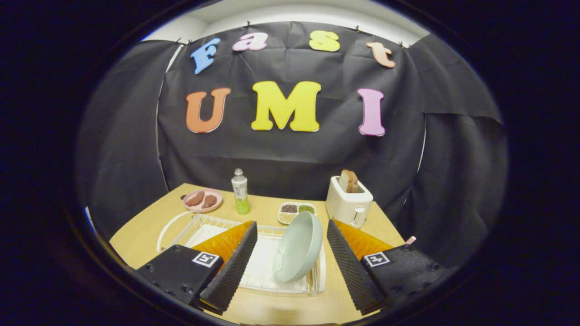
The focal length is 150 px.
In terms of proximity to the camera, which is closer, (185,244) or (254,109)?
(185,244)

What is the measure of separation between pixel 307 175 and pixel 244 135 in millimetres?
412

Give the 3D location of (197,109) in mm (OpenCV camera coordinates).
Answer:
(-562, -382, 642)

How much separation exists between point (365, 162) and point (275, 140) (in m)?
0.514

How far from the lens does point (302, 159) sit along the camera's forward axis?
2.463 feet

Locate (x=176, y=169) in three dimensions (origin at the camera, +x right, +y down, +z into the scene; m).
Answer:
(-0.780, 0.018, 0.736)

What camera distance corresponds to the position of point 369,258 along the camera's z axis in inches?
2.34

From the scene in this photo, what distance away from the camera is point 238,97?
64.8 cm

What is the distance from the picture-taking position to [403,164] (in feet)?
2.406

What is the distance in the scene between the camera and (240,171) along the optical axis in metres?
0.532

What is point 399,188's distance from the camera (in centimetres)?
77.9

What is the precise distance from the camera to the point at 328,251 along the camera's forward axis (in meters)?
0.385

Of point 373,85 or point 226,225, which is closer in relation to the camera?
point 226,225

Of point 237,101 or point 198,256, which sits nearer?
point 198,256

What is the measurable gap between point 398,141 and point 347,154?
36.5 cm

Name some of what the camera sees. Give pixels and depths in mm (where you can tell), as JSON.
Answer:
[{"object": "white toaster", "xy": [349, 203], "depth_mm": 449}, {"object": "pale wooden worktop", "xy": [149, 235]}, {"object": "pale grey-green plate", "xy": [297, 249]}, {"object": "bottle", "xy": [240, 192], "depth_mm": 532}, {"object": "clear plastic dish rack", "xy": [267, 267]}, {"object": "pink plate", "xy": [203, 199], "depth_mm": 595}]

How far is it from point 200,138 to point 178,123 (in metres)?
0.219

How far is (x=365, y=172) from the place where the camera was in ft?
2.515
